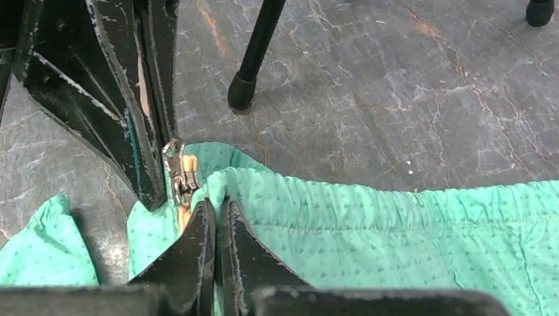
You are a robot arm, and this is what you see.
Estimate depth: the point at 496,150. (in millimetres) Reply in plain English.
Looks like 325mm.
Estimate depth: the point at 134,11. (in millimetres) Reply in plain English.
Looks like 153mm.
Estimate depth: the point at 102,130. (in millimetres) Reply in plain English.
Looks like 178mm.
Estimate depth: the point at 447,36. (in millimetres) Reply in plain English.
Looks like 369mm.
